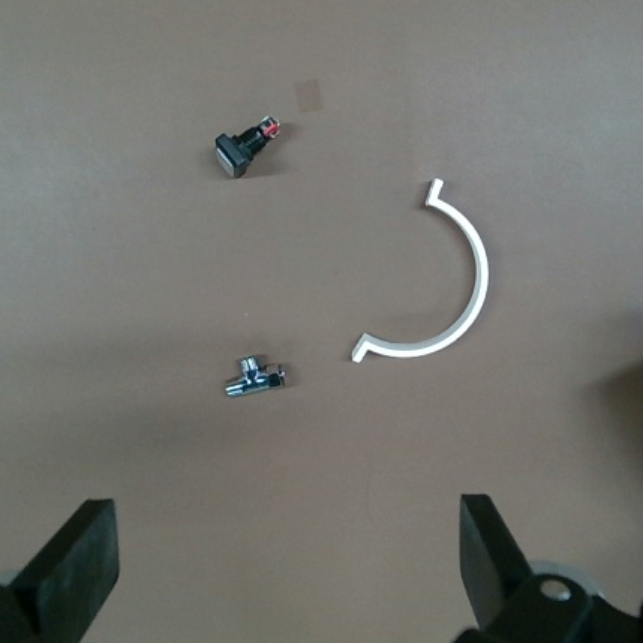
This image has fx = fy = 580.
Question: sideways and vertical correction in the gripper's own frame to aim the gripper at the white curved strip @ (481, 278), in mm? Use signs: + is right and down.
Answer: [159, -38]

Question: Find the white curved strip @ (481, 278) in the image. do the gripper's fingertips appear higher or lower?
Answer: lower

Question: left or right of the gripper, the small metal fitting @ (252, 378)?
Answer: left

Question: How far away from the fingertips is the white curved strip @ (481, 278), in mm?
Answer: 437

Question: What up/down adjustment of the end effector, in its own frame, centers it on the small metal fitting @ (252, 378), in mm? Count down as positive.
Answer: 63

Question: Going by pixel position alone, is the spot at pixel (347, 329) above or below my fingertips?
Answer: above

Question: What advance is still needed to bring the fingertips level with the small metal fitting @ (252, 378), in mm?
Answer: 412

